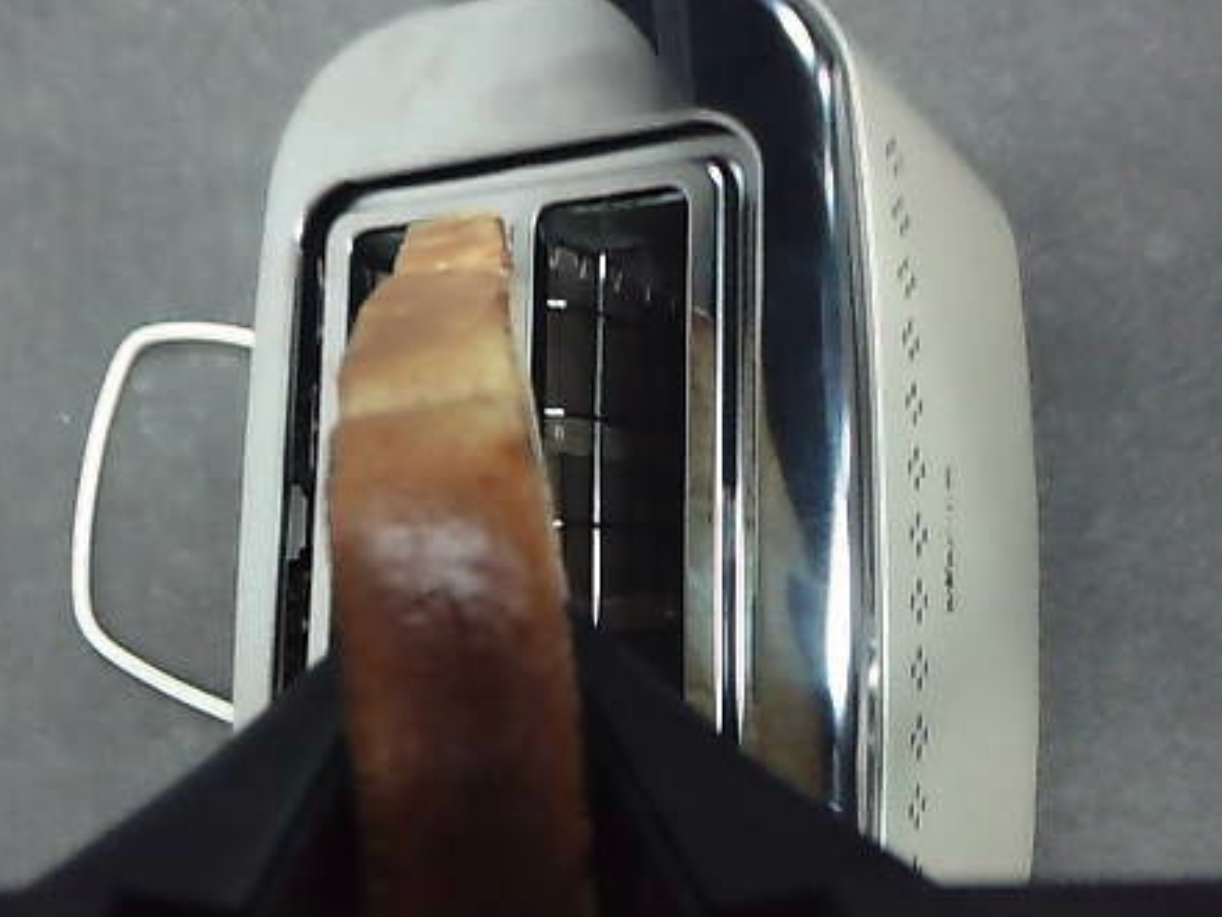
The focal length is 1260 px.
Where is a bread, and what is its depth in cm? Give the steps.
Pixel: (445, 562)
Opposite edges: (340, 653), (567, 630)
Span in pixels = √((567 - 340)² + (653 - 630)²) = 228 px
Actual span ≈ 1.7 cm
Distance = focal length · actual span / span in pixels = 1260 · 1.7 / 228 = 9.4 cm
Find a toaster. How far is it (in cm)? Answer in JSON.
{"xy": [767, 298], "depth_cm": 24.1}
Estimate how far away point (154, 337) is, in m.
0.591
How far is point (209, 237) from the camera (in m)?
0.582
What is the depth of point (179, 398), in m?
0.581
